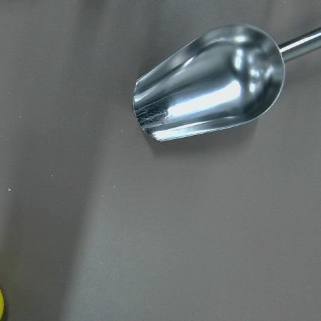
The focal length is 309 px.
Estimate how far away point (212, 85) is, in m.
0.308
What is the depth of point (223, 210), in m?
0.336
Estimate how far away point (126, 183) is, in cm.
34.0
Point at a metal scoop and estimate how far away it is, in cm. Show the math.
Pixel: (210, 84)
Opposite edges: (220, 28), (246, 123)
Apparent size = √((246 - 220)² + (123 - 28)²) = 98 px
True size ≈ 9.7 cm
Depth = focal length · true size / apparent size = 309 · 9.7 / 98 = 30.6 cm
